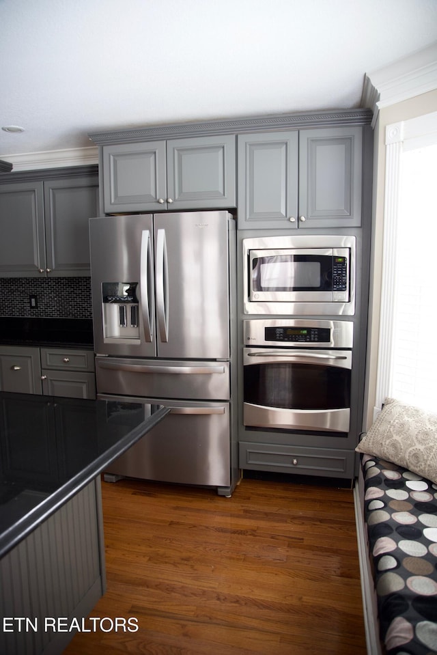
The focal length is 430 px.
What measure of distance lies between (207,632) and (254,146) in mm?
2559

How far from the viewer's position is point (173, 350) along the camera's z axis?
9.05 ft

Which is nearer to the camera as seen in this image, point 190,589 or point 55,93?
point 190,589

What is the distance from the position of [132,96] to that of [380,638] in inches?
104

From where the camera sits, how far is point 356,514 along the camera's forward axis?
2.56 meters

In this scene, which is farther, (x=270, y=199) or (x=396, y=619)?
(x=270, y=199)

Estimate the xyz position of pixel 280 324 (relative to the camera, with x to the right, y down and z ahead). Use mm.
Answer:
(397, -22, 2762)

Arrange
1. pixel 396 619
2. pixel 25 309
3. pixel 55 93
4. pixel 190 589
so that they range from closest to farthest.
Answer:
pixel 396 619, pixel 190 589, pixel 55 93, pixel 25 309

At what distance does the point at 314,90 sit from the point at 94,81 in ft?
3.85

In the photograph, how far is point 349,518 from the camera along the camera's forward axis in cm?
254

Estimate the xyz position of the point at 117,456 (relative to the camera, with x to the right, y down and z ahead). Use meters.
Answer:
(-0.26, 0.33, 1.11)

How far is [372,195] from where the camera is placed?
258 cm

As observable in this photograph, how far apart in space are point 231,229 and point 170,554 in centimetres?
188

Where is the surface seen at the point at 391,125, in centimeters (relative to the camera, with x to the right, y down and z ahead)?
(90, -105, 225)

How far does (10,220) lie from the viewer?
3498mm

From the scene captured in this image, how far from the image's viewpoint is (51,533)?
1.52m

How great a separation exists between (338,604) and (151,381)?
159cm

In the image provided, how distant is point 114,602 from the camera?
1.91 meters

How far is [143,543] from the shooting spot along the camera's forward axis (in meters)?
2.34

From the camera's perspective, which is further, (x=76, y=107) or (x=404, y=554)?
(x=76, y=107)

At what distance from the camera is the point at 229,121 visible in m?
2.71

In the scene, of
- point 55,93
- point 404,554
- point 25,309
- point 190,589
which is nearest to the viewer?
point 404,554

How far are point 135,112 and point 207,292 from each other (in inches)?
46.3
